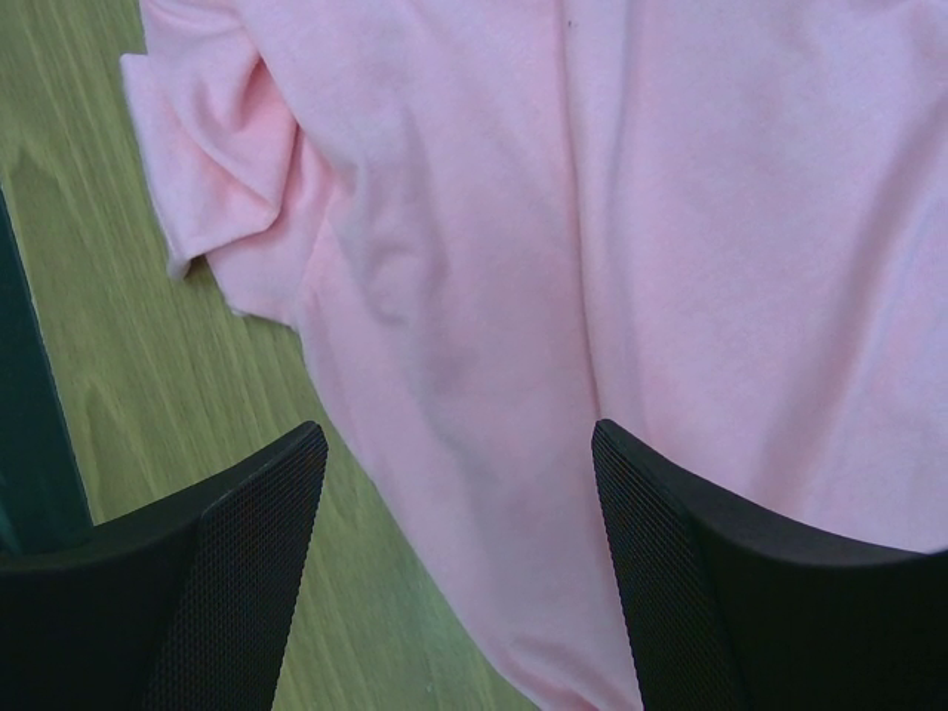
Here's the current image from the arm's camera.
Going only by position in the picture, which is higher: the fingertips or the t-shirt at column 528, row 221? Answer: the t-shirt at column 528, row 221
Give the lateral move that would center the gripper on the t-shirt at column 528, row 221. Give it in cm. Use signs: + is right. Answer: 2.5
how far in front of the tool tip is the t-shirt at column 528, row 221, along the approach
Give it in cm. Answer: 9.8
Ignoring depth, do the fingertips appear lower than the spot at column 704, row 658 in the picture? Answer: no
